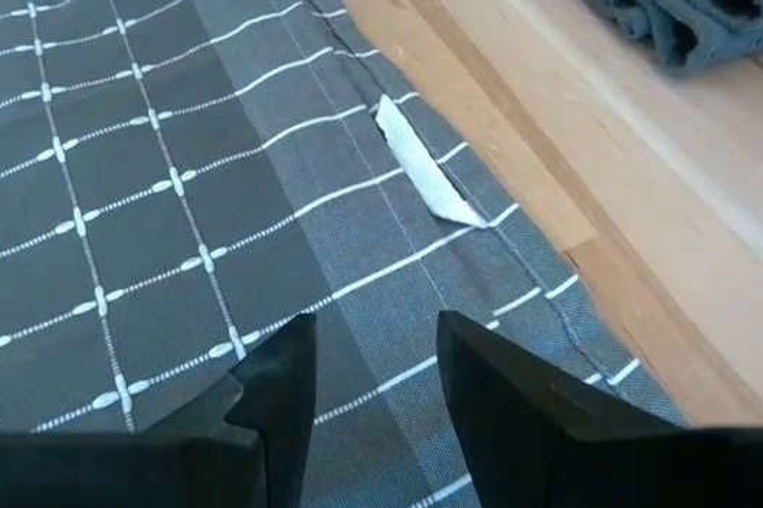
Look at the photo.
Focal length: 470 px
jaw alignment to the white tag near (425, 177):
right 21 mm, then up 25 mm
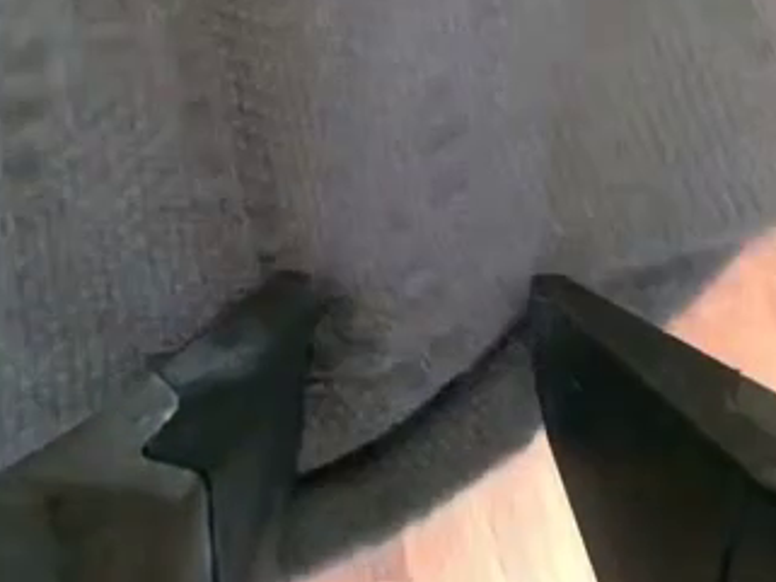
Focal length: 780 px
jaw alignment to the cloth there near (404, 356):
left 3 mm, then down 1 mm
